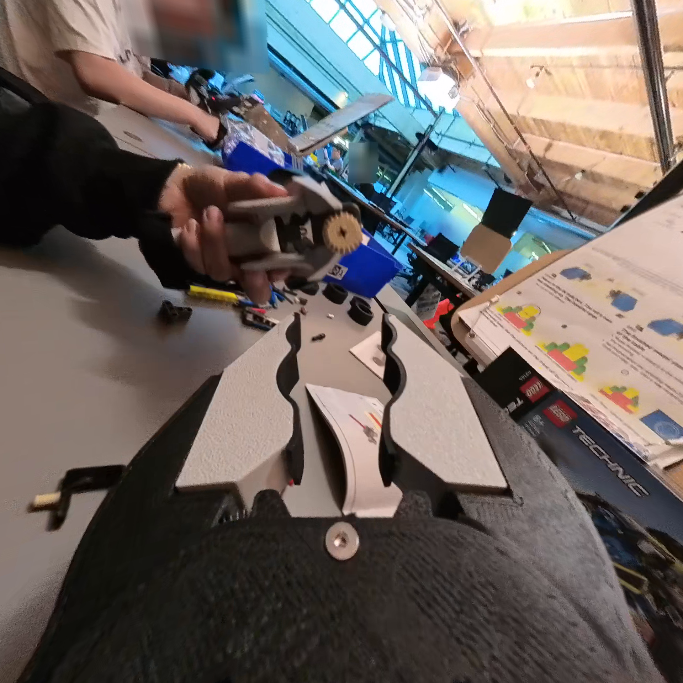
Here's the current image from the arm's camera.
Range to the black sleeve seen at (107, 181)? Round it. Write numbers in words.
Twenty-two centimetres
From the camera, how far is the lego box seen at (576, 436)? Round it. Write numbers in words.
Twenty-five centimetres
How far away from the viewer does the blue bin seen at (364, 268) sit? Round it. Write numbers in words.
Sixty centimetres
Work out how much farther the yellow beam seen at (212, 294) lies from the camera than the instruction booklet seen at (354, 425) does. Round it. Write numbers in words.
Six centimetres
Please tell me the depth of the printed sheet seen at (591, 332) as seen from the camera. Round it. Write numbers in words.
Thirty-eight centimetres
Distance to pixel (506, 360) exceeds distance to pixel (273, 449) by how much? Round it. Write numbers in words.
Twenty-five centimetres
